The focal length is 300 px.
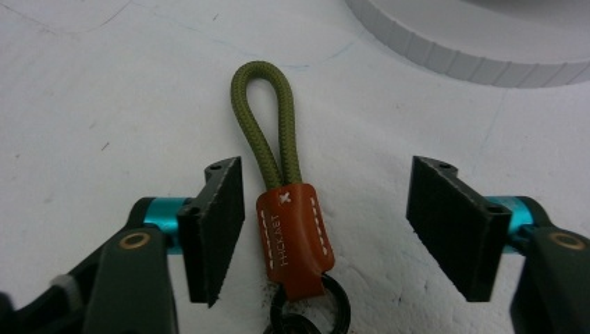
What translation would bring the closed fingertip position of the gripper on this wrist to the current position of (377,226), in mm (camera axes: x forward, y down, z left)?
(5, 17, -23)

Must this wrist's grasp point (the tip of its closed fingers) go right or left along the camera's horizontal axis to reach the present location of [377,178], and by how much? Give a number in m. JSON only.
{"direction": "right", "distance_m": 0.025}

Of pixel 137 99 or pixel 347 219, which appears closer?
pixel 347 219

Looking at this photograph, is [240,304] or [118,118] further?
[118,118]

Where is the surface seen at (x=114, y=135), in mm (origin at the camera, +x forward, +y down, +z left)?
(144, -15, 86)

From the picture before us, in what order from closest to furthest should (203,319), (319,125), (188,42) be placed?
(203,319)
(319,125)
(188,42)

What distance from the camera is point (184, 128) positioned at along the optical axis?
0.141 meters

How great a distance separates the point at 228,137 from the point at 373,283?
0.281 ft

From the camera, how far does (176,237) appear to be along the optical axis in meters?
0.069

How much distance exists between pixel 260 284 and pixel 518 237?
0.083 m

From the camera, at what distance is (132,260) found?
0.056 metres

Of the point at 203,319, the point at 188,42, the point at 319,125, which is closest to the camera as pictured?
the point at 203,319

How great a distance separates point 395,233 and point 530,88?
0.090 metres

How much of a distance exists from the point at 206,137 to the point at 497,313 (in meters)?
0.132

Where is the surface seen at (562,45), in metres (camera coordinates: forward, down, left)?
(0.124, -0.050, -0.110)

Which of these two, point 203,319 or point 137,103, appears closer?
point 203,319

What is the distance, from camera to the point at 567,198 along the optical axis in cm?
11.5

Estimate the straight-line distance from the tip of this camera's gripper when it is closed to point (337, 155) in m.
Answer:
0.023

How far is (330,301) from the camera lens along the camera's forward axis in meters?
0.110

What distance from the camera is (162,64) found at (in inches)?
6.17

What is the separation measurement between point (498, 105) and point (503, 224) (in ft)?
0.300

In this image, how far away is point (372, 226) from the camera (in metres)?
0.118

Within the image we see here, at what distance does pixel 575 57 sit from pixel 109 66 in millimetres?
215

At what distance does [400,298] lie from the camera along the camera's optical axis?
0.353 feet

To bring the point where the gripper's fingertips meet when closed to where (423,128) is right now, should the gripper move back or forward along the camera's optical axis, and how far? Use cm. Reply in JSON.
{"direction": "forward", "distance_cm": 1.8}

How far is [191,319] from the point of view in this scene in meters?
0.111

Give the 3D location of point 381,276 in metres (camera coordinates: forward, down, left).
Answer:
(0.111, 0.040, -0.032)
